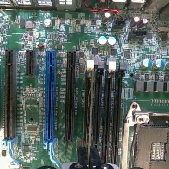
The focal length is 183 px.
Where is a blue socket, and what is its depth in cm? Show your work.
Location: (50, 95)
Endpoints: (49, 142), (51, 49)
Span in the image = √((51 − 49)² + (142 − 49)²) = 93 px
Real span ≈ 9.1 cm
Depth = focal length × real span / span in the image = 183 × 9.1 / 93 = 17.9 cm
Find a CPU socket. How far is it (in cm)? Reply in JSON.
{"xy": [158, 146], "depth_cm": 19.2}
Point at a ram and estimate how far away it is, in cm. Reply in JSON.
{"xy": [89, 109], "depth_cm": 18.6}
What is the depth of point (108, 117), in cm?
18.8
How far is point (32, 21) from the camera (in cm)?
18.4
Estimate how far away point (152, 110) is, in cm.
19.0
